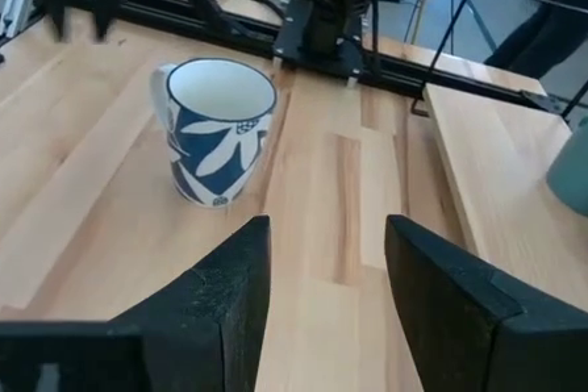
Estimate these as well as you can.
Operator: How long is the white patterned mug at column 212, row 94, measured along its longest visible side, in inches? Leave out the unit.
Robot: 4.7
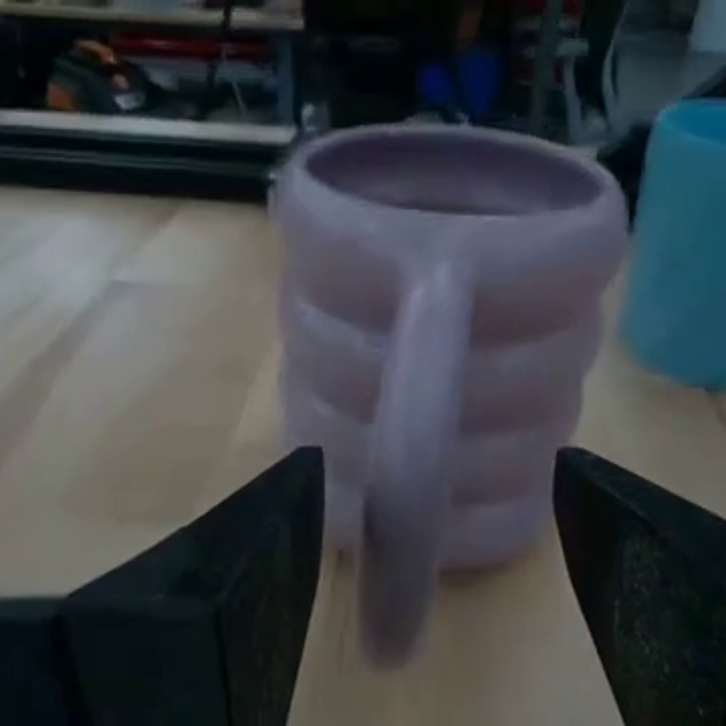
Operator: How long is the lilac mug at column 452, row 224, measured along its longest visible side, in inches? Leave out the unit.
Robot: 4.8
